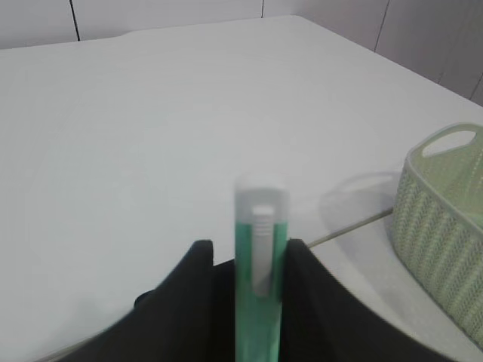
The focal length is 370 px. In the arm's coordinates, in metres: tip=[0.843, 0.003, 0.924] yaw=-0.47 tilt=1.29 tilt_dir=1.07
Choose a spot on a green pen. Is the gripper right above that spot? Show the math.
Green pen: pixel (252, 293)
Spot straight below the gripper: (249, 265)
Gap right in the image: about 0.001 m
Gap up in the image: about -0.007 m
Image right, in the arm's axes = (cos(yaw), sin(yaw)) = (cos(-0.47), sin(-0.47)) = (0.892, -0.453)
Image up, in the arm's axes = (-sin(yaw), cos(yaw)) = (0.453, 0.892)
Move = gap right * image right + gap up * image up = 0.001 * (0.892, -0.453) + (-0.007) * (0.453, 0.892) = (-0.002, -0.007) m
Target = tip + move = (0.843, 0.003) + (-0.002, -0.007) = (0.841, -0.004) m
Length of the move = sqrt((-0.002)^2 + (-0.007)^2) = 0.007 m
Lined up (within 0.02 m)? 0.007 < 0.02, so yes
